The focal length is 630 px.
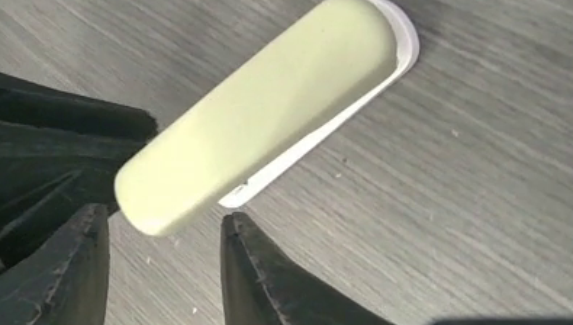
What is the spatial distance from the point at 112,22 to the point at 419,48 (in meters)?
0.151

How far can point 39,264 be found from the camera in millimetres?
100

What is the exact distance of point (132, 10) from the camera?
0.283 metres

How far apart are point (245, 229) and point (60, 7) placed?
0.773 feet

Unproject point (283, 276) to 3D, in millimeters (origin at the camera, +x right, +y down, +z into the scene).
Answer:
(-1, 18, 100)

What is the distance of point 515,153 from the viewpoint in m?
0.206

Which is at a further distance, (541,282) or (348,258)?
(348,258)

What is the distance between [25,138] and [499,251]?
156mm

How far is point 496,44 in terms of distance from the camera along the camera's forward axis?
0.665ft

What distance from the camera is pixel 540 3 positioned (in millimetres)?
194

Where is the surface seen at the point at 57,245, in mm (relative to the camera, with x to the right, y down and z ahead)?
(-42, 15, 110)

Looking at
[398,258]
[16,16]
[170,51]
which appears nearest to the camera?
[398,258]

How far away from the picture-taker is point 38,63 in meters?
0.329

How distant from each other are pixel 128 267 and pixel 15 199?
0.121 meters

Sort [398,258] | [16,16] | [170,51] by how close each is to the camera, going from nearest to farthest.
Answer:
[398,258]
[170,51]
[16,16]

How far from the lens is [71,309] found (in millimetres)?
91

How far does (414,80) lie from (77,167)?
0.386 ft

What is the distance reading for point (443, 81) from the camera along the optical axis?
0.214 meters

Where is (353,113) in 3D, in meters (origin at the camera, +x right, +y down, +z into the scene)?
(0.023, -0.018, 0.232)

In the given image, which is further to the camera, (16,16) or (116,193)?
(16,16)

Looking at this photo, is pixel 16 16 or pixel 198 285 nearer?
pixel 198 285

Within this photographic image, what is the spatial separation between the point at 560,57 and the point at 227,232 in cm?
11.9

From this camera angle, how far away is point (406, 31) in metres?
0.208
